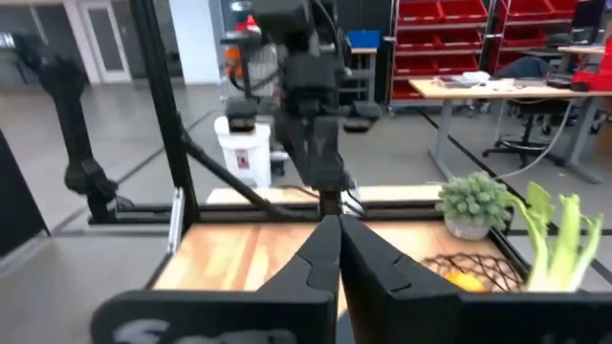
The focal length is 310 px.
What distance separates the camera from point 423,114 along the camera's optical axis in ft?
14.952

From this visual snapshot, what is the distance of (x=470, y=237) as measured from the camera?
0.681 metres

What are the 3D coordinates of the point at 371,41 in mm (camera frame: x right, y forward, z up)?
(848, 4063, 1750)

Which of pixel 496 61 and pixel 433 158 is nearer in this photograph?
pixel 433 158

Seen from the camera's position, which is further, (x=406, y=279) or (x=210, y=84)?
(x=210, y=84)

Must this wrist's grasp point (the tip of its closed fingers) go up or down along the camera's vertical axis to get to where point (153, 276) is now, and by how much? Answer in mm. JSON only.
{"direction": "down", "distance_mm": 194}

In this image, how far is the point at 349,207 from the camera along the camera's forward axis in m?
0.797

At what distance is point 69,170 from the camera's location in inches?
28.40

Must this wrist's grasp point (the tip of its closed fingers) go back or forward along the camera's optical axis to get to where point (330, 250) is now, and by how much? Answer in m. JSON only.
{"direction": "back", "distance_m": 0.033}

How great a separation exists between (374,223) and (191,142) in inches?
18.87

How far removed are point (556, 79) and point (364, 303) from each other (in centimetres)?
322.8

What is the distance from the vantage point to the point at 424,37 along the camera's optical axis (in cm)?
402.2

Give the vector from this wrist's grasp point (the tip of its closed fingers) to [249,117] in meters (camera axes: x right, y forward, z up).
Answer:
(-0.077, 0.243, 0.083)

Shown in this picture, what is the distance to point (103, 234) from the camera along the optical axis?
2217mm

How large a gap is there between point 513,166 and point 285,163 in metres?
2.143

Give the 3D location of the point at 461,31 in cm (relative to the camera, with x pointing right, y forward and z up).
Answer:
(198.9, 395.0, 184.5)

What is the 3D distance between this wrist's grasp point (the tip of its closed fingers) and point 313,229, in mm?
662

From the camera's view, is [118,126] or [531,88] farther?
[118,126]

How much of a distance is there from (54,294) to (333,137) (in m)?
2.117

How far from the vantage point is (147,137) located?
4.069 metres

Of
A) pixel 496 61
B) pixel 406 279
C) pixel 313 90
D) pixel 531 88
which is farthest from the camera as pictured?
pixel 496 61

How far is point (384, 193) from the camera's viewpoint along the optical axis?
884 millimetres

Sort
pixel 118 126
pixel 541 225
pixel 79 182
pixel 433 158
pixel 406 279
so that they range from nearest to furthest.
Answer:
1. pixel 406 279
2. pixel 541 225
3. pixel 79 182
4. pixel 433 158
5. pixel 118 126

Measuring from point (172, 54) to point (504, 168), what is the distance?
5.262m

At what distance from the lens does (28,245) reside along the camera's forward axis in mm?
2104

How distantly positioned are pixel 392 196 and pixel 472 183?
0.786ft

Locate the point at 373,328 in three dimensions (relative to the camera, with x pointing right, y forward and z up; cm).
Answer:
(1.4, 6.7, -3.4)
